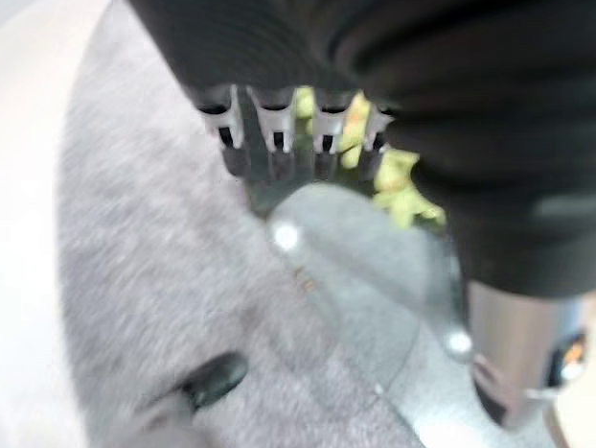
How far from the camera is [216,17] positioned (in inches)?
2.67

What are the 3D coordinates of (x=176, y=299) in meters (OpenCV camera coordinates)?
(-0.259, 0.162, 0.632)

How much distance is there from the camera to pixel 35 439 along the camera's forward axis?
1.631ft

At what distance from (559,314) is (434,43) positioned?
0.083 m

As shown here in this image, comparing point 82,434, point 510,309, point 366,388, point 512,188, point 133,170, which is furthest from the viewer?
point 133,170

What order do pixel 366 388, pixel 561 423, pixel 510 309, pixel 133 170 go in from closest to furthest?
pixel 510 309
pixel 561 423
pixel 366 388
pixel 133 170

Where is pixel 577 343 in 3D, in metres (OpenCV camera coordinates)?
(0.074, 0.032, 0.075)

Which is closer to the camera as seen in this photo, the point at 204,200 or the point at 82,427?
the point at 82,427

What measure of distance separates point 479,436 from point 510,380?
78.3 centimetres

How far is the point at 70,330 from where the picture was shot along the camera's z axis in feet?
1.887

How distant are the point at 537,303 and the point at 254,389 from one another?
61.2 centimetres

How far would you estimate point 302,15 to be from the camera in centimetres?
6.3

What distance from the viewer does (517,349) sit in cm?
7.6

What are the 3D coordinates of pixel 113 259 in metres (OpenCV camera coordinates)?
(-0.396, 0.077, 0.644)

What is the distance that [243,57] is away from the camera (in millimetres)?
77

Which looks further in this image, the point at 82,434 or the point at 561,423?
the point at 82,434

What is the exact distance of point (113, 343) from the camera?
0.579m

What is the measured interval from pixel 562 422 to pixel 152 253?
2.342 feet

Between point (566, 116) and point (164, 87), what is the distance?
3.165 ft

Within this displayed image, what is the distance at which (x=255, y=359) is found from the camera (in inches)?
24.00

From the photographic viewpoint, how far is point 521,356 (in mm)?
76

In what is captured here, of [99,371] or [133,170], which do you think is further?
[133,170]

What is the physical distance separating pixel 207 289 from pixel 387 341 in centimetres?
43.4
